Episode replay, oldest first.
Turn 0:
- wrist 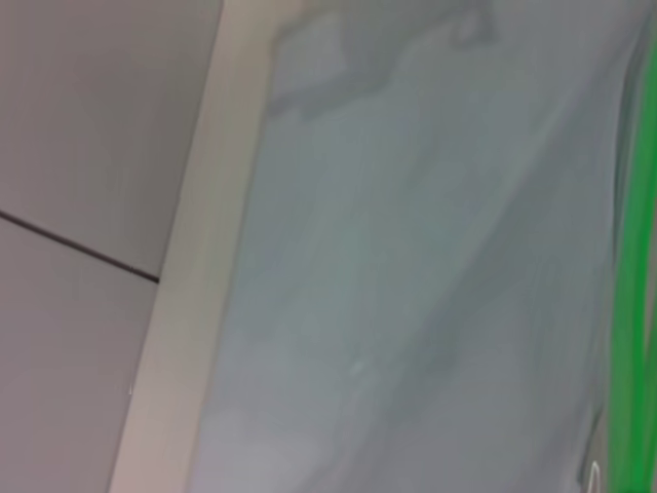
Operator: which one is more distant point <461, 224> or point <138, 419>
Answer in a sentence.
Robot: Point <138, 419> lies farther out.
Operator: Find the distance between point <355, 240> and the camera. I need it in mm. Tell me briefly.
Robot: Looks like 329 mm.
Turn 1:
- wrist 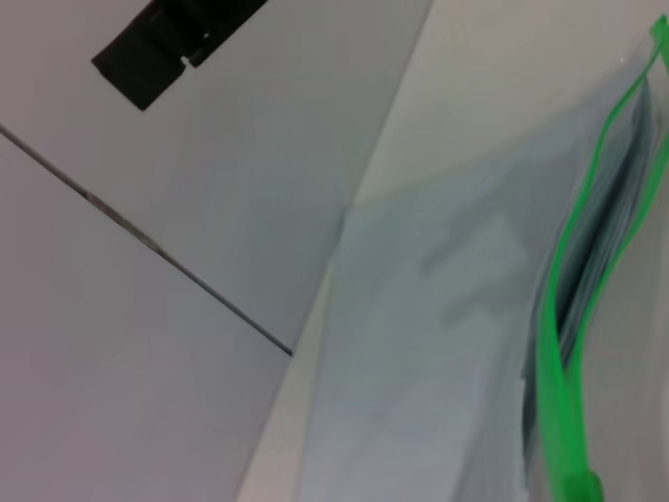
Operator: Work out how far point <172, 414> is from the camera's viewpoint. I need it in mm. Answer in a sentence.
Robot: It's about 345 mm away.
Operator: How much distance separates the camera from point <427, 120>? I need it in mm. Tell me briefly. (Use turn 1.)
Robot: 461 mm, roughly.
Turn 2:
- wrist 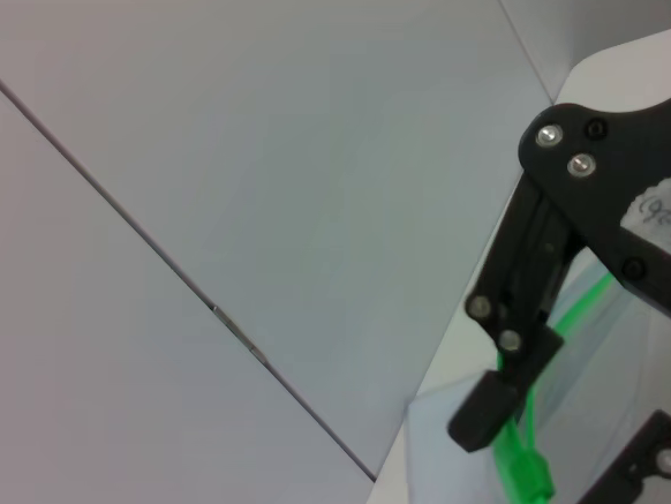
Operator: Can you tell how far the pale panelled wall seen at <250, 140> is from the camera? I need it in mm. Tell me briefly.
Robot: 385 mm, roughly.
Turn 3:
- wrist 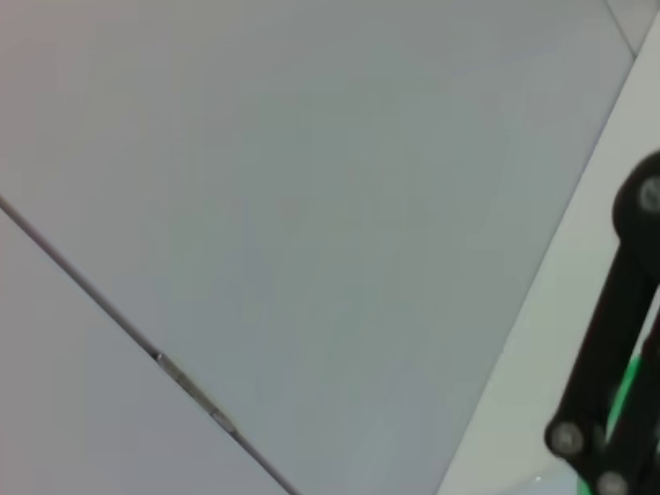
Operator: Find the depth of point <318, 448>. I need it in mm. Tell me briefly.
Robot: Looks like 416 mm.
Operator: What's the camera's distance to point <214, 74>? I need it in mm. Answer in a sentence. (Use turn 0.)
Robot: It's about 417 mm away.
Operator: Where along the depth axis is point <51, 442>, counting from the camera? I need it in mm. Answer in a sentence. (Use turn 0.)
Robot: I'd say 334 mm.
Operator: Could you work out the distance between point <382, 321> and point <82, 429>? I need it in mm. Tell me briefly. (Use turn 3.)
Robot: About 155 mm apart.
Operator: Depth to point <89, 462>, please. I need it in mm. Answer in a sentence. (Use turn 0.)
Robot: It's about 354 mm away.
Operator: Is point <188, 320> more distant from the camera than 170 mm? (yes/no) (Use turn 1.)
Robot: Yes.
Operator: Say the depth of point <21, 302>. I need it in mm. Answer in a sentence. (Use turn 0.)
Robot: Its depth is about 314 mm.
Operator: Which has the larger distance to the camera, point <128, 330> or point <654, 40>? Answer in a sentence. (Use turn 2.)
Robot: Point <654, 40> is more distant.
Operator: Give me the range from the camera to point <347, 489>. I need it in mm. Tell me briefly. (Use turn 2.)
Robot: Close to 424 mm.
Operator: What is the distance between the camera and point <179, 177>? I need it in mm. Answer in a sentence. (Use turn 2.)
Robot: Its depth is about 353 mm.
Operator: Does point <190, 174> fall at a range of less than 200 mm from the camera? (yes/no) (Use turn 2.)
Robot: No.
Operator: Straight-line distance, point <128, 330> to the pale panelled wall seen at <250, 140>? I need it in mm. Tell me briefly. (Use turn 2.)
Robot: Around 123 mm, point to point.
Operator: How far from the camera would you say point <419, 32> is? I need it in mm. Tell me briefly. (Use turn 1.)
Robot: Depth: 522 mm.
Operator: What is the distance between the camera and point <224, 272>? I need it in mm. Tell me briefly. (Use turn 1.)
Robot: Looks like 372 mm.
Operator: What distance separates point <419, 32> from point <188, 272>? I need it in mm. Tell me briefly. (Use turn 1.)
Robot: 296 mm
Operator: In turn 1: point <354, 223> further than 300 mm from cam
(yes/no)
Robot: Yes.
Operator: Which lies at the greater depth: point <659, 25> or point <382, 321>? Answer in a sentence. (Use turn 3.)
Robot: Point <659, 25> sits farther back.
